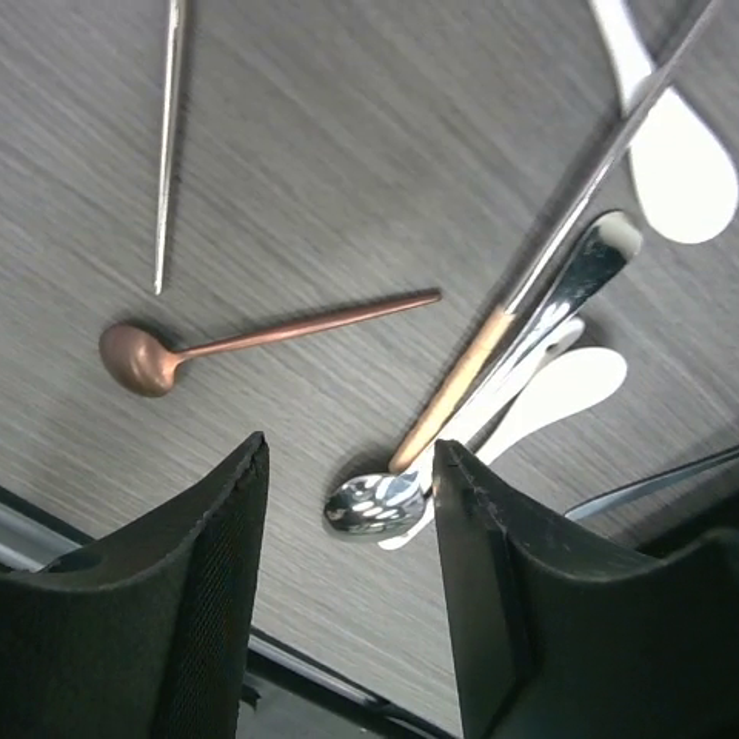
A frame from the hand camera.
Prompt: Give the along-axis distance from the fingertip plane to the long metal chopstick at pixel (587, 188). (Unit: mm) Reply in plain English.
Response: Estimated 77 millimetres.

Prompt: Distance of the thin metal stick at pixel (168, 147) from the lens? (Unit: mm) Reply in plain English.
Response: 178 millimetres.

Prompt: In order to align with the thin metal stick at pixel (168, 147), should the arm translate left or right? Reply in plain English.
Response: Pretty sure it's left.

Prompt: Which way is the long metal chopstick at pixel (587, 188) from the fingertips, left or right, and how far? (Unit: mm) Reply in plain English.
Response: Probably 70 millimetres right.

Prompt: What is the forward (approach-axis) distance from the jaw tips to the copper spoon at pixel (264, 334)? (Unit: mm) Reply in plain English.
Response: That'd be 60 millimetres.

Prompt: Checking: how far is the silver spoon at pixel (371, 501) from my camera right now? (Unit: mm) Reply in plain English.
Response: Close to 242 millimetres.

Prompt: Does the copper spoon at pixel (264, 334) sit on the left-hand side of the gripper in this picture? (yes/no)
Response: Yes.

